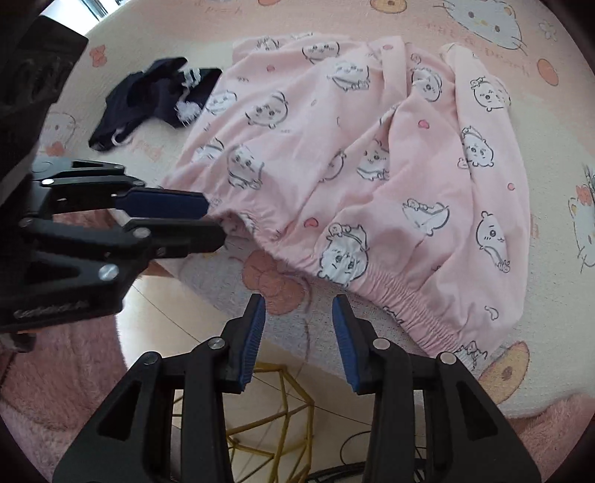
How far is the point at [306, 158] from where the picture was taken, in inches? The camera is 6.4 inches from the point at [306, 158].
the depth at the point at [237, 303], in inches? I'd say 6.1 inches.
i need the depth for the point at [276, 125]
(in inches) Close to 7.1 inches.
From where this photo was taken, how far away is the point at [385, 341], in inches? Close to 3.0 inches.
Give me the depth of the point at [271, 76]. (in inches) About 8.1 inches.
